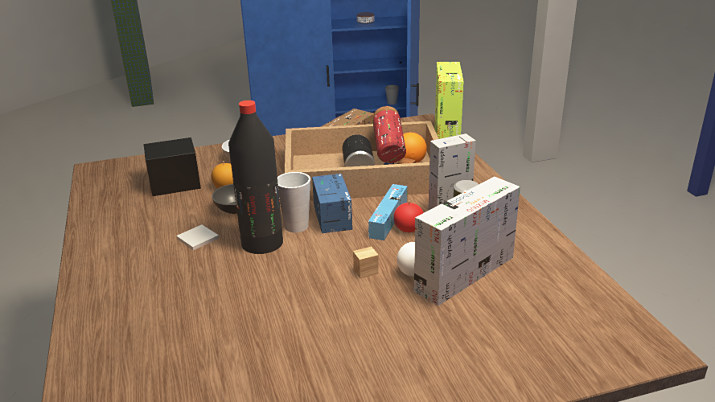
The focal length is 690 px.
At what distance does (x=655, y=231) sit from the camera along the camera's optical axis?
8.889 feet

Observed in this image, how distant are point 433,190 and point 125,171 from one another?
2.662 feet

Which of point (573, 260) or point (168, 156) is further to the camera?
point (168, 156)

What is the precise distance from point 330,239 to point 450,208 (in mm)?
321

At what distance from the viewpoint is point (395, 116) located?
169.4cm

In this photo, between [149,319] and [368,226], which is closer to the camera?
[149,319]

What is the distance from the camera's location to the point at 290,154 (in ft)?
5.402

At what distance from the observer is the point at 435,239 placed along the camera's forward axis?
1183 millimetres

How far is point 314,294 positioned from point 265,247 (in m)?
0.180

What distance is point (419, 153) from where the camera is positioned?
1.702 metres

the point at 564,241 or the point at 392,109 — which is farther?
the point at 392,109

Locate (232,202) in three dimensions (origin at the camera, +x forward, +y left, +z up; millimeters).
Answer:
(1594, 290, -3)

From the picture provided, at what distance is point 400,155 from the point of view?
1.650m

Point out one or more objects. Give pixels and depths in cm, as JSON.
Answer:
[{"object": "box", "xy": [332, 203], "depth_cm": 144.0}]

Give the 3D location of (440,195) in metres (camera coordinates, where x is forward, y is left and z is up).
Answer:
(1.457, -0.176, 0.011)

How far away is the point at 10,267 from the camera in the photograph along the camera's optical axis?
2608 mm

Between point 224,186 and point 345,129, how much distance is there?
1.214 ft

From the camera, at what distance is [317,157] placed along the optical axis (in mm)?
1795
